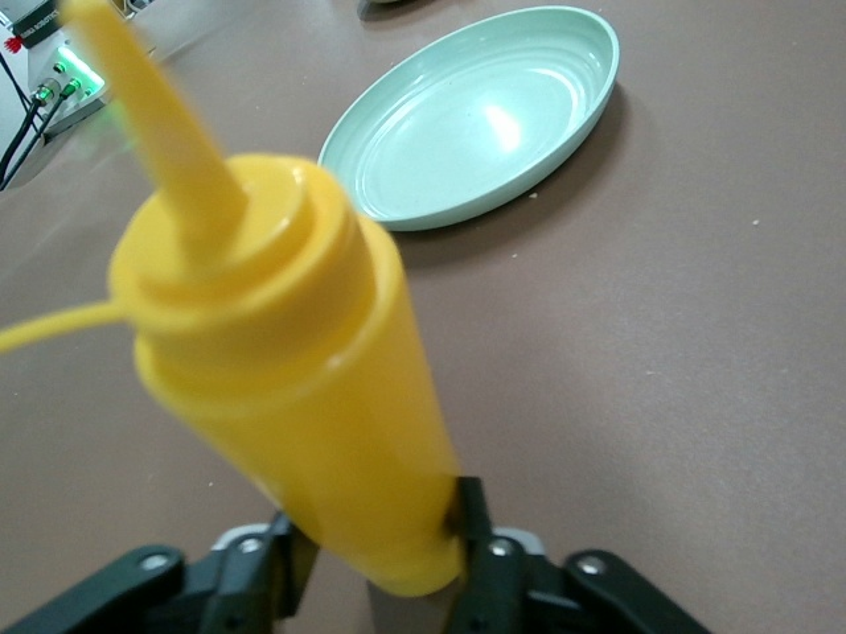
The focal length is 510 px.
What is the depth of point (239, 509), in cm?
24.0
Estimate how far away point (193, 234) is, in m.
0.06
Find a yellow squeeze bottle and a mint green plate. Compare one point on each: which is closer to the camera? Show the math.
Yellow squeeze bottle: pixel (262, 293), depth ~ 6.1 cm
Mint green plate: pixel (473, 119), depth ~ 33.5 cm
Depths: 6.1 < 33.5
Closer to the camera: yellow squeeze bottle
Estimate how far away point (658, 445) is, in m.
0.17
